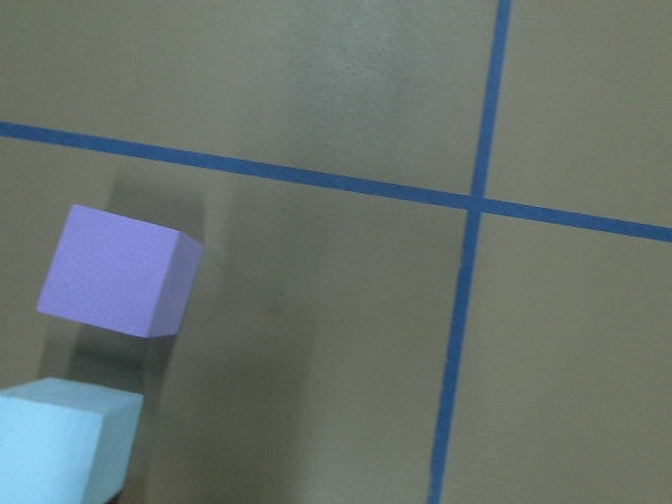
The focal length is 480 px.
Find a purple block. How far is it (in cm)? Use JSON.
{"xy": [118, 270], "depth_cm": 26.0}
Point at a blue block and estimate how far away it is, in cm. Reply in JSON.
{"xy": [64, 444], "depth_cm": 23.5}
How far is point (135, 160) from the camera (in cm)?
32.9
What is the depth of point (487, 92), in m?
0.346
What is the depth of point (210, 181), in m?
0.329
